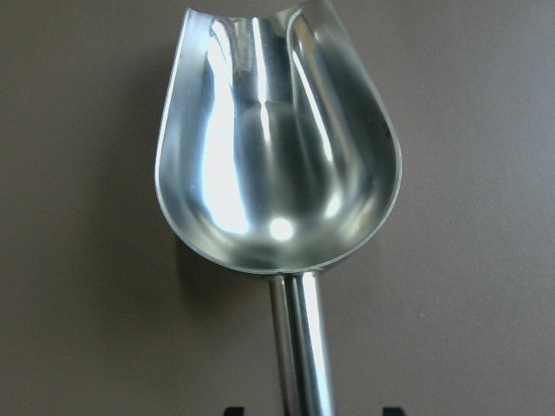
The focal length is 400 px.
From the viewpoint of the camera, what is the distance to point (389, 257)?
0.190 m

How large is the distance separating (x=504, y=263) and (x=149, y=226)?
0.558ft

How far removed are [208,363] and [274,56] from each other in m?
0.148

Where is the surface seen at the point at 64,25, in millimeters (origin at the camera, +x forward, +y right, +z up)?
(217, -116, 99)

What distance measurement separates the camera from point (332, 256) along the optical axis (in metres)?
0.168

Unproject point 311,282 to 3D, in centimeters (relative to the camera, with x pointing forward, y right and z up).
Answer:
(17.3, 1.4, -3.3)

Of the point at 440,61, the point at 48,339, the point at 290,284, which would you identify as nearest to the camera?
the point at 290,284

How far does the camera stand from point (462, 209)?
0.195 metres

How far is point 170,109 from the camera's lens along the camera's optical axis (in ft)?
0.574

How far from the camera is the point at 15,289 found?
0.189 metres

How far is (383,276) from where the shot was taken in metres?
0.188

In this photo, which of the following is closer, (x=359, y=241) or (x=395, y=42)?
(x=359, y=241)

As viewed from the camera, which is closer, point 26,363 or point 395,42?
point 26,363

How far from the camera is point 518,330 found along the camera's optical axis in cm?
18.3

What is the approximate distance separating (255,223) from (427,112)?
10.7 cm

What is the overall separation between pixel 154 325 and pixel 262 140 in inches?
3.90

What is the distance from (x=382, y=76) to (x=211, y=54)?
3.48 inches

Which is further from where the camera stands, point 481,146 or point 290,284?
point 481,146

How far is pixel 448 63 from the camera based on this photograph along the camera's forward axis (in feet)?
0.690

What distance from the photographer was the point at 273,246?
0.556ft

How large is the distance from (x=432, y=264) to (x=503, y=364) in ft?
0.174

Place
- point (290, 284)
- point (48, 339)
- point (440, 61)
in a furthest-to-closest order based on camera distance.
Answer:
point (440, 61), point (48, 339), point (290, 284)

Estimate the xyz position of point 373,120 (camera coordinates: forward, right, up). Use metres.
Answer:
(0.179, 0.042, 0.039)
